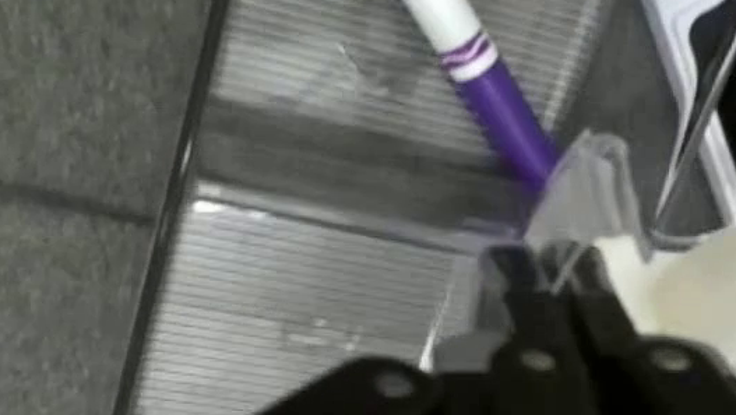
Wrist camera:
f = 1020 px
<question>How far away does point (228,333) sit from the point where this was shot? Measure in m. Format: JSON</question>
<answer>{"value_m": 0.326}</answer>
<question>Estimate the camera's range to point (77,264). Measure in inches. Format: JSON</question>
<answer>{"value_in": 12.0}</answer>
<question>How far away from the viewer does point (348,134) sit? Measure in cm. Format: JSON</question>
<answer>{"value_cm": 31.0}</answer>
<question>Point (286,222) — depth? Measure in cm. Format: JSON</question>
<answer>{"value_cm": 31.6}</answer>
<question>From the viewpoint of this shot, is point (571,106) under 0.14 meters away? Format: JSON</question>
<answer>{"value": false}</answer>
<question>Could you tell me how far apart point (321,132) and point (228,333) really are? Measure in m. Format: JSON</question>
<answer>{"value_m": 0.072}</answer>
